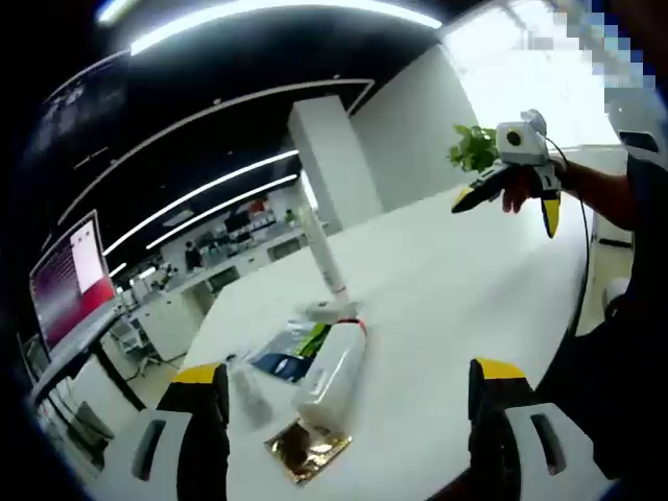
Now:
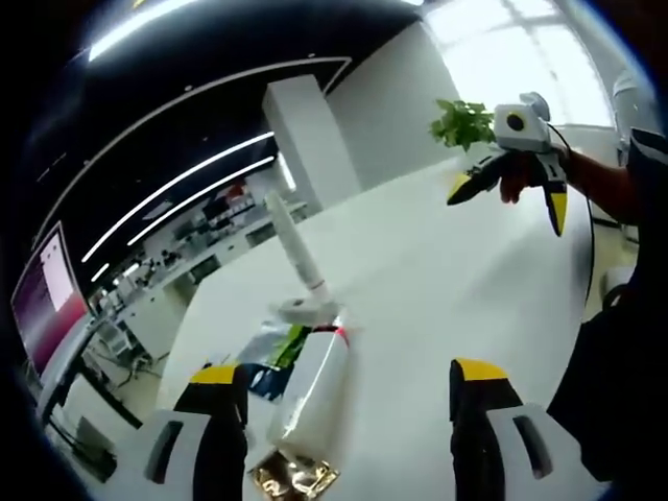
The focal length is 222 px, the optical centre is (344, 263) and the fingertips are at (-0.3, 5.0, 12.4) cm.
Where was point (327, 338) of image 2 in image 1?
[350, 328]
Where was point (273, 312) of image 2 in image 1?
[299, 312]
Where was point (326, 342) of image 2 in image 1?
[349, 331]
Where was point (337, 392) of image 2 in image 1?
[355, 375]
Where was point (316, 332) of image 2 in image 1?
[340, 323]
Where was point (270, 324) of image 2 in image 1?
[295, 322]
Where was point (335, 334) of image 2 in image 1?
[357, 325]
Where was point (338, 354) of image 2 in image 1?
[359, 344]
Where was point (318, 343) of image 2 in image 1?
[342, 331]
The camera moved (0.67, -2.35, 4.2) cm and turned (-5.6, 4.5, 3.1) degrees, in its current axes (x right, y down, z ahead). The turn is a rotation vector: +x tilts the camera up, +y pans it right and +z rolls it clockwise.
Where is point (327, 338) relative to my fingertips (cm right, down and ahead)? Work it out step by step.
In image 1: (350, 328)
Lens distortion: small
Corrected for the turn = (350, 328) rotated by (5.6, -4.5, -3.1) degrees = (335, 305)
Shift in y = 305 - 338 = -33 px
Pixels from centre = 305 - 263 = 42 px
Depth = (focal length * move down - pixels from centre * move ahead) / shift = (222 * (-2.35) - 42 * 4.2) / (-33) = (-521.7 - 176.4) / (-33) = -698.1 / (-33) = 21.2 cm
Right of the camera: about -1.7 cm
Down from the camera: about 7.4 cm
From the fingertips = (right, down, depth) - fingertips = (-1.7, 7.4, 21.2) - (-0.3, 5.0, 12.4) = (-1.4, 2.4, 8.8) cm
If I closed now, would that point be between the fingertips? no
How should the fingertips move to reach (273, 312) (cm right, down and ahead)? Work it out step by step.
In image 1: (299, 312)
Lens distortion: small
Corrected for the turn = (299, 312) rotated by (5.6, -4.5, -3.1) degrees = (284, 293)
Shift in y = 293 - 312 = -19 px
Pixels from centre = 293 - 263 = 30 px
Depth = (focal length * move down - pixels from centre * move ahead) / shift = (222 * (-2.35) - 30 * 4.2) / (-19) = (-521.7 - 126) / (-19) = -647.7 / (-19) = 34.1 cm
Right of the camera: about -11.5 cm
Down from the camera: about 7.9 cm
From the fingertips = (right, down, depth) - fingertips = (-11.5, 7.9, 34.1) - (-0.3, 5.0, 12.4) = (-11.2, 2.9, 21.7) cm
If I closed now, would that point be between the fingertips? no
